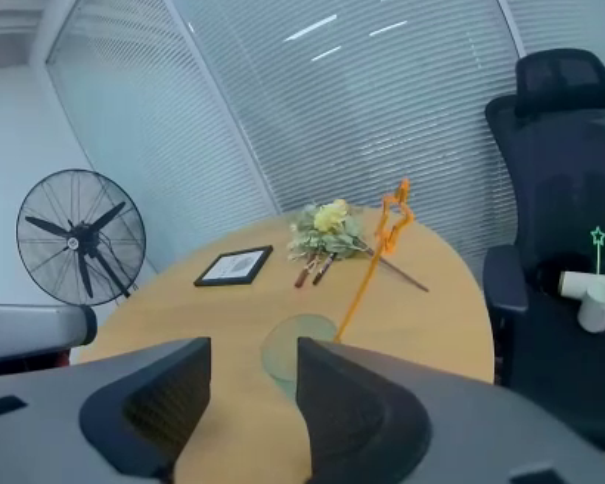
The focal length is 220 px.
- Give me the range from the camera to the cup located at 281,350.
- About 20.2 cm from the camera.
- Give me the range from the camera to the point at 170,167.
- About 94.3 cm from the camera.
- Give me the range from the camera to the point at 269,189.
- About 92.4 cm from the camera.
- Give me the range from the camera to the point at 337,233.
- About 45.4 cm from the camera.
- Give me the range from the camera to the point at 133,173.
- About 99.5 cm from the camera.
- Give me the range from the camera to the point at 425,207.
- About 84.6 cm from the camera.
